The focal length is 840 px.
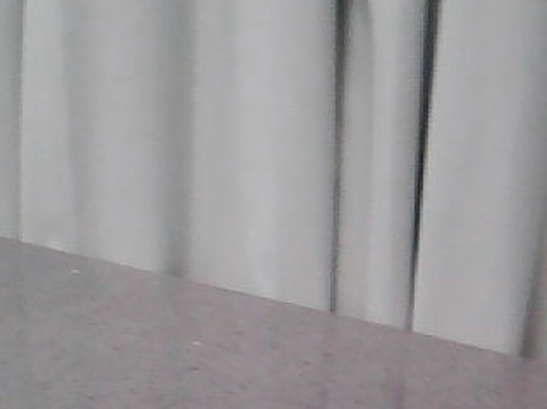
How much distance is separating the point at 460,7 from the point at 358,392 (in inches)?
11.32

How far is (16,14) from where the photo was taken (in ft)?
2.817

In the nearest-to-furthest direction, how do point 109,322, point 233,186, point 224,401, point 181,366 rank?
point 224,401 → point 181,366 → point 109,322 → point 233,186

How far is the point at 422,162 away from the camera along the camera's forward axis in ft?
2.197

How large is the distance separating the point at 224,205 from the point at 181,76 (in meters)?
0.124

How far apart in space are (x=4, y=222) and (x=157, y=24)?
0.284 m

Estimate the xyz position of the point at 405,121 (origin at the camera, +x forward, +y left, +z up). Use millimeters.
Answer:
(658, -103, 65)

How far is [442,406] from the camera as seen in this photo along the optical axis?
548mm

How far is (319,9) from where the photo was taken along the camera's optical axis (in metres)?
0.692

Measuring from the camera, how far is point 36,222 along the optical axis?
34.61 inches

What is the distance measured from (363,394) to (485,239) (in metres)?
0.161

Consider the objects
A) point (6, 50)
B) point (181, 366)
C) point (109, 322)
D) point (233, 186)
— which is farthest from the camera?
point (6, 50)

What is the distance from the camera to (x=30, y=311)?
70.4 centimetres

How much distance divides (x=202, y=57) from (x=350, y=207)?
19.8cm

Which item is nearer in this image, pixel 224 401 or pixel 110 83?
pixel 224 401

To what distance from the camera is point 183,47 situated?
790 mm

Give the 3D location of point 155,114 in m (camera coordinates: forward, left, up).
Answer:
(0.794, 0.106, 0.082)

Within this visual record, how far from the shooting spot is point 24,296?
0.739 metres

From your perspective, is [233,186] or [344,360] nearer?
[344,360]

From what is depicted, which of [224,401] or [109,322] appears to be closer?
[224,401]

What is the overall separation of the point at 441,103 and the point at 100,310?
12.77 inches

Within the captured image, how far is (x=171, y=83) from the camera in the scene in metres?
0.792

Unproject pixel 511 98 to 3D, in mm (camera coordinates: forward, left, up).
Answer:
(609, -174, 78)
